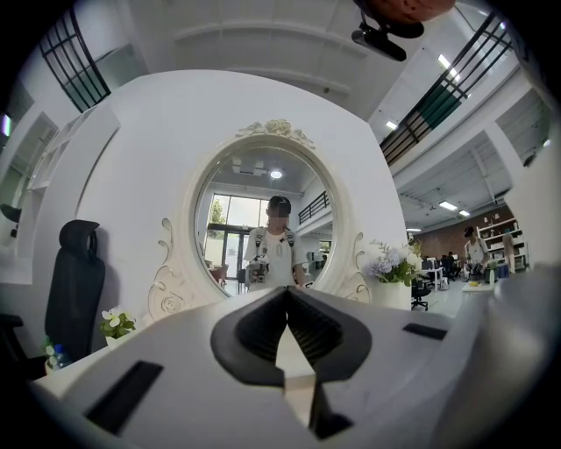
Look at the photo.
whether pixel <308, 144> is farther from the viewer than pixel <358, 109>
(yes/no)
no
Need to know if pixel <273, 122> is further from the camera than pixel <197, 157>. (yes/no)
yes
Does pixel <270, 139> lie beyond 75 centimeters of the camera? (yes/no)
no
What's the distance from my viewpoint to pixel <330, 240>? [centimeters] No need to be exact. Just the number.
42
If you stretched a string from pixel <358, 109> straight to pixel <308, 144>, how long would it be? [centimeters] No need to be exact. Just the number.
451
Find the depth of pixel <395, 263>. [centimeters] No need to be exact. Just the number.
33
How far does pixel <270, 139> sit from pixel <273, 122>? [centimeters] No need to be exact. Just the number.
7
